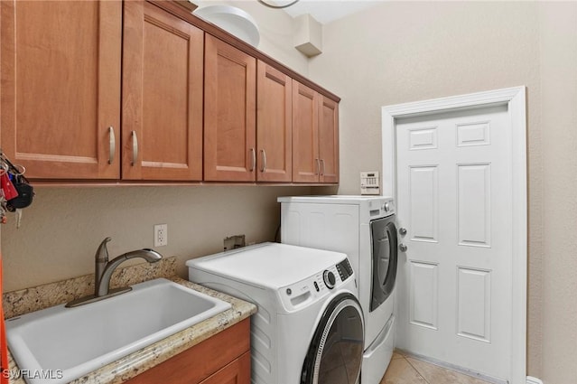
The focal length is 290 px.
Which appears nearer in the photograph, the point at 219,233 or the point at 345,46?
the point at 219,233

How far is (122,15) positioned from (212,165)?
67 centimetres

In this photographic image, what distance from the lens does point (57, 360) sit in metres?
1.05

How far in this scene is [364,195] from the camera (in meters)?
2.50

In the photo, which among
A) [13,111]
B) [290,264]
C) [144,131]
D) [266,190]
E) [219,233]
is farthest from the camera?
[266,190]

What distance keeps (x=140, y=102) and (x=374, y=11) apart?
7.42 ft

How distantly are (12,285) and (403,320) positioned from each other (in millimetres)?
2501

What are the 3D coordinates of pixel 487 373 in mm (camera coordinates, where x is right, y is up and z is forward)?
(1440, -1316, 2089)

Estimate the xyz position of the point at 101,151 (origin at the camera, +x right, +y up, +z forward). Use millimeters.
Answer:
(-652, 141, 1009)

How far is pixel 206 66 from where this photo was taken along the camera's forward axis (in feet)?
4.50

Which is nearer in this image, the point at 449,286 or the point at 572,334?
the point at 572,334

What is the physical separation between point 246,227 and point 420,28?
207 cm

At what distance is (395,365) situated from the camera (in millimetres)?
2225

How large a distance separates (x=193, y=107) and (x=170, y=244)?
2.55 feet

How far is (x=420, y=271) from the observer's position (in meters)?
2.34

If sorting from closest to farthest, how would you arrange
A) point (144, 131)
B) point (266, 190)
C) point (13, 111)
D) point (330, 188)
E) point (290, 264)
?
1. point (13, 111)
2. point (144, 131)
3. point (290, 264)
4. point (266, 190)
5. point (330, 188)

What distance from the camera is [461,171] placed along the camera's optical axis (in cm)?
217

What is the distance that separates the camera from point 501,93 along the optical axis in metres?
1.97

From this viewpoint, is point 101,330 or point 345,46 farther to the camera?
point 345,46

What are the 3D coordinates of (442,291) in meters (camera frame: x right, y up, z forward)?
(1.21, -0.78, 2.25)

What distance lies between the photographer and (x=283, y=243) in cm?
209

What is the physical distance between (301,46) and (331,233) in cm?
179

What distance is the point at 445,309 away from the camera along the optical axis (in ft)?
7.36
